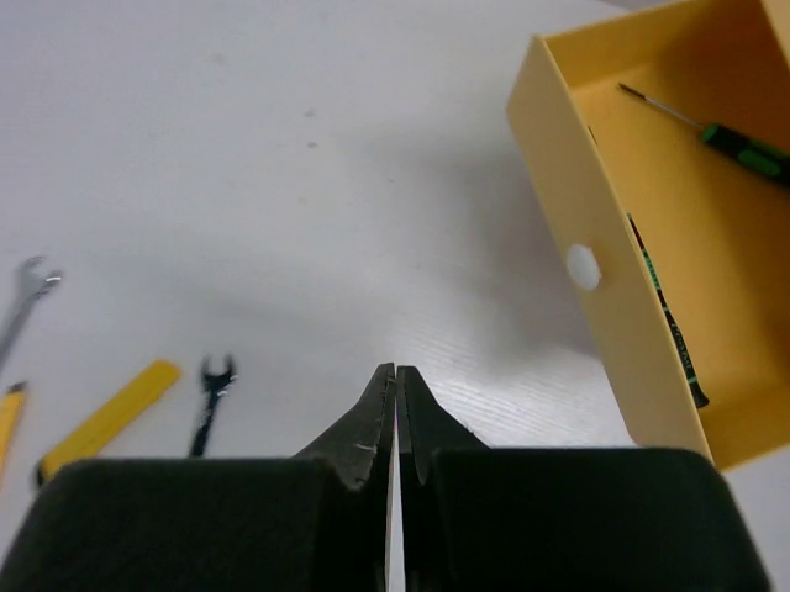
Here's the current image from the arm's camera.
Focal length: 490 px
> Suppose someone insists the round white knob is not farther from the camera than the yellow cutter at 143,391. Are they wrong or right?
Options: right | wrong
right
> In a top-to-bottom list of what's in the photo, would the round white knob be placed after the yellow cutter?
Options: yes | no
no
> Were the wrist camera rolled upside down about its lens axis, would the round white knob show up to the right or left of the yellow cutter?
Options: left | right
left
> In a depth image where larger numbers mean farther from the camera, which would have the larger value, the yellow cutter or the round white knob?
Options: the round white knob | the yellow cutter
the yellow cutter
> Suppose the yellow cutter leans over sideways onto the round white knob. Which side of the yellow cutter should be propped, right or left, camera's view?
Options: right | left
right
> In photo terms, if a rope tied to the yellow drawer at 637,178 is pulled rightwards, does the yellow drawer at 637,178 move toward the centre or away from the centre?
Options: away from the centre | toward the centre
away from the centre
